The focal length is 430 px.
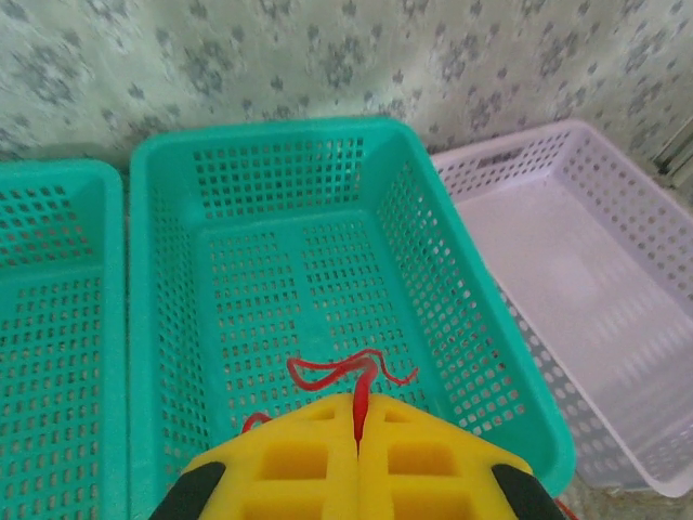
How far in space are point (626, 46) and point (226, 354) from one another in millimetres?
519

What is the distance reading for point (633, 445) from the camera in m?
0.378

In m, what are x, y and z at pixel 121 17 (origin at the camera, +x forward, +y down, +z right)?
(0.298, -0.172, -0.163)

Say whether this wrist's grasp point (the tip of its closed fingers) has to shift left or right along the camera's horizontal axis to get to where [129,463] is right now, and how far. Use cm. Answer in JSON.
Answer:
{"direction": "left", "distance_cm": 12.4}

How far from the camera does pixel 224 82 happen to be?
36.1cm

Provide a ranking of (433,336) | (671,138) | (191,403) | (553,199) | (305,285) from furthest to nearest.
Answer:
1. (671,138)
2. (553,199)
3. (305,285)
4. (433,336)
5. (191,403)

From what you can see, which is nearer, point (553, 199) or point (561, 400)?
point (561, 400)

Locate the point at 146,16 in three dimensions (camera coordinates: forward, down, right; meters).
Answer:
(0.302, -0.175, -0.147)

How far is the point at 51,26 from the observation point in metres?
0.291

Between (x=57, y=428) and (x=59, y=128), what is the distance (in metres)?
0.242

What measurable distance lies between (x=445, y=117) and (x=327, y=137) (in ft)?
0.465

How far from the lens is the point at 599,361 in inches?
16.61

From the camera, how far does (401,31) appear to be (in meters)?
0.367

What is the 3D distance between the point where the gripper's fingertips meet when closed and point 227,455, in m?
0.035

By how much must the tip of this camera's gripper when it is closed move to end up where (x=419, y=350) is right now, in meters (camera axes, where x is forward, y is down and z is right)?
(0.308, 0.050, 0.063)

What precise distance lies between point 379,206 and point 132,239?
252 mm

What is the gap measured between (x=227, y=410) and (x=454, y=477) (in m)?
0.326

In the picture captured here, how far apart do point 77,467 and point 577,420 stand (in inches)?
15.11

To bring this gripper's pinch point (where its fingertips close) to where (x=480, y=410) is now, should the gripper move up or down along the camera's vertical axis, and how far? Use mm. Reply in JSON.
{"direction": "down", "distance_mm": 84}

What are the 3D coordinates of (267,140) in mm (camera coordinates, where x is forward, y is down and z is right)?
(399, -113, -79)

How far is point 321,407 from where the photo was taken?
8.3 cm

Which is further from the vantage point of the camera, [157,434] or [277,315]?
[277,315]

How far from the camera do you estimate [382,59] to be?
38.4 cm

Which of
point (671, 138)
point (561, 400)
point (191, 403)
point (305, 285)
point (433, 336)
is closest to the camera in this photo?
point (191, 403)

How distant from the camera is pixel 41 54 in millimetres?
304

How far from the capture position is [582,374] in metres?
0.411

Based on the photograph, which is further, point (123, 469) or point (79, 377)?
point (79, 377)
